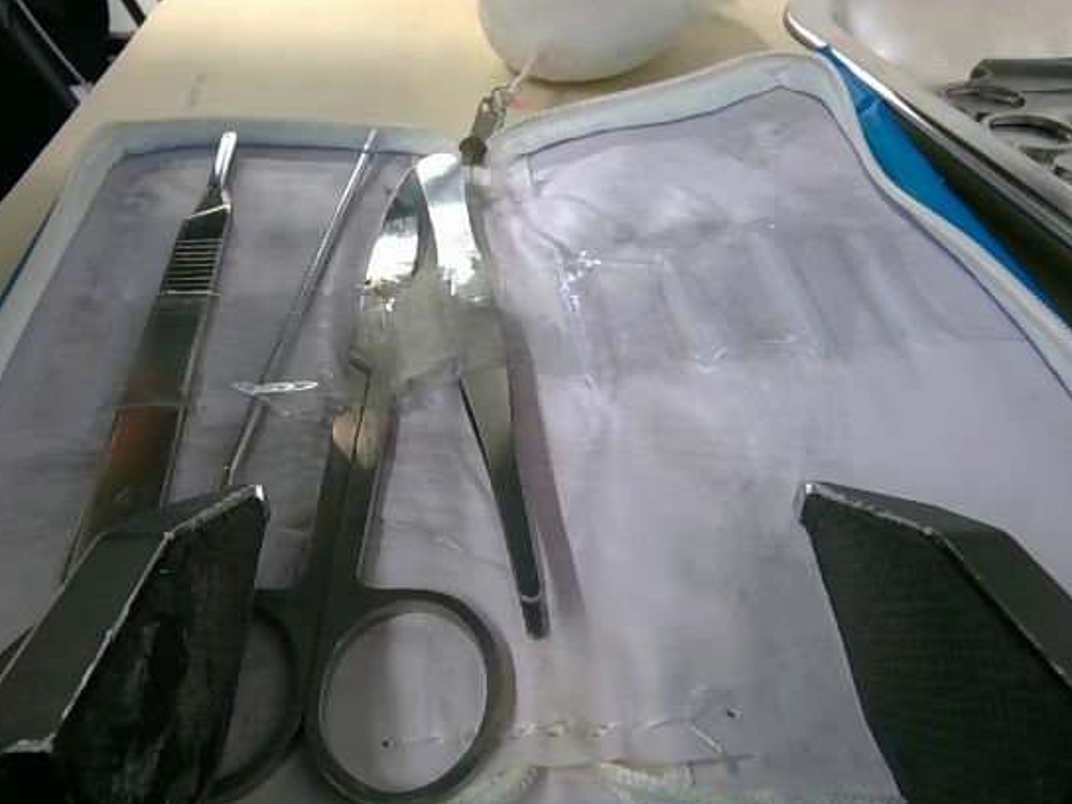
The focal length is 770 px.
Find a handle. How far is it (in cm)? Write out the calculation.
Pixel: (383, 605)
Opposite edges: (360, 802), (460, 601)
Size in pixels = √((460 − 360)² + (802 − 601)²) = 225 px
Actual size ≈ 2.6 cm
Distance from the camera = focal length × actual size ÷ size in pixels = 770 × 2.6 ÷ 225 = 8.9 cm
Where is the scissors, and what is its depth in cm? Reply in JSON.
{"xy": [330, 607], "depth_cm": 9.6}
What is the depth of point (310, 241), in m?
0.150
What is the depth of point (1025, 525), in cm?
9.4
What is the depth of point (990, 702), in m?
0.065
